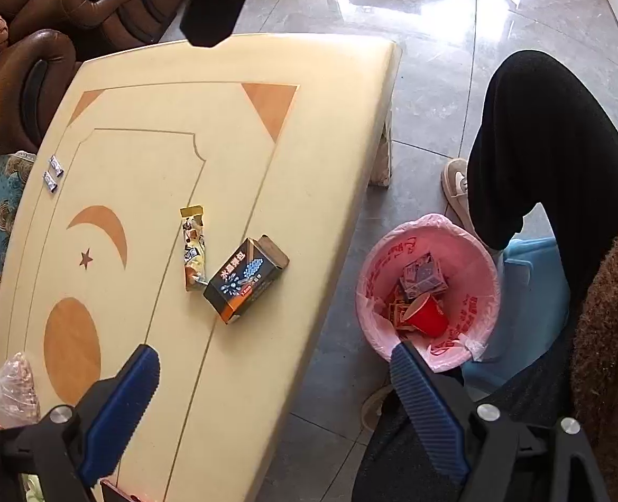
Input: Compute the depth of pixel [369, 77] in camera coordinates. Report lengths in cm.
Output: Approximately 39.9 cm
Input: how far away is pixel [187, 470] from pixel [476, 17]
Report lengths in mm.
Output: Approximately 1513 mm
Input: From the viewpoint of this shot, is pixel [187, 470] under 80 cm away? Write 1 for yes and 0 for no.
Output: 1
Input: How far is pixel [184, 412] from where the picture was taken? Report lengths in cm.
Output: Approximately 37.6 cm
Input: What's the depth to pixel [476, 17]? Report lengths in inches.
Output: Approximately 33.8 in
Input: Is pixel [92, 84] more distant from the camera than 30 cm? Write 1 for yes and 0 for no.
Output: 1
